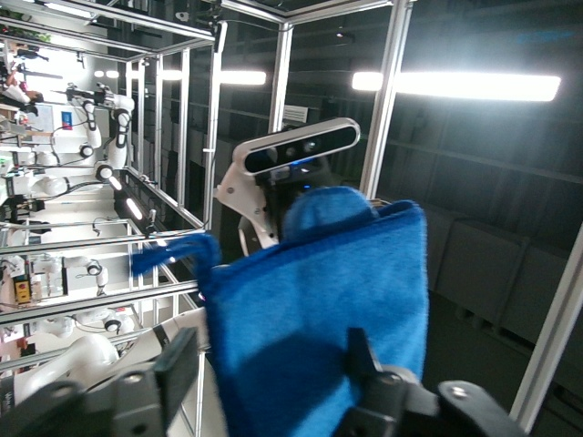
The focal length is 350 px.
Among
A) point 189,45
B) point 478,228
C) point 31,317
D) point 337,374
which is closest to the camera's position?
point 337,374

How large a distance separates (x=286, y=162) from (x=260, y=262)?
117mm

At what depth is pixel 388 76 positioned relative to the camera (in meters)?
0.998

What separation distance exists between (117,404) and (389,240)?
116 mm

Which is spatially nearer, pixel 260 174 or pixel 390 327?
pixel 390 327

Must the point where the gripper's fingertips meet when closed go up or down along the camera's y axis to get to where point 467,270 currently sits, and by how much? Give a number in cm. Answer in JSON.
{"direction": "down", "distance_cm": 26.4}

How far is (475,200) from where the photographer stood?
8.100 feet

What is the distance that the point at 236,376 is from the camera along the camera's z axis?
13.1 cm

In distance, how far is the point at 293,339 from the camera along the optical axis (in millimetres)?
141

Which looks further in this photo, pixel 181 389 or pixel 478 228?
pixel 478 228

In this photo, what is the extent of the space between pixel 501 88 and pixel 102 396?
1905 millimetres

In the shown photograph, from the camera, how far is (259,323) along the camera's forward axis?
13.4 cm

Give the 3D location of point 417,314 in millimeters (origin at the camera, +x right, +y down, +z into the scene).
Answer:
(57, 43, 163)

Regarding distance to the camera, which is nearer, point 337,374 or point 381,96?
point 337,374

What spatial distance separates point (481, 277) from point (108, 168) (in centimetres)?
254.3

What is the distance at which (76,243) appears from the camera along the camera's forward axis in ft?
7.521

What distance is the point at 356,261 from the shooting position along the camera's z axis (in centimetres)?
14.9

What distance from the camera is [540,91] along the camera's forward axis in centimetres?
146.0

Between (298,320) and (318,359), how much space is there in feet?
0.064

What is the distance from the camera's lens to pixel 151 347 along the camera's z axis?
68.0cm

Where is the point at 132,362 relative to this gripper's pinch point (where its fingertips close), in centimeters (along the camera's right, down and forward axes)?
(-29.5, 20.3, 49.7)

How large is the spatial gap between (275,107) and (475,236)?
159.9cm

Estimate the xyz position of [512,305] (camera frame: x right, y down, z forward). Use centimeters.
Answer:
(136.0, 51.8, 218.4)

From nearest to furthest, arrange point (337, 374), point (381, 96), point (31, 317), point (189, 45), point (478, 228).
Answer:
point (337, 374)
point (381, 96)
point (31, 317)
point (189, 45)
point (478, 228)

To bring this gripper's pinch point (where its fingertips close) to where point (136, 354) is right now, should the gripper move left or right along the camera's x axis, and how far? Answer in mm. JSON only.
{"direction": "left", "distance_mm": 293}

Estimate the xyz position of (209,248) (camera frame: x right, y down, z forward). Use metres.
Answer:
(-0.032, 0.010, 0.135)

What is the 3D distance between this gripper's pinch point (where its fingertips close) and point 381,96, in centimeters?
99.2
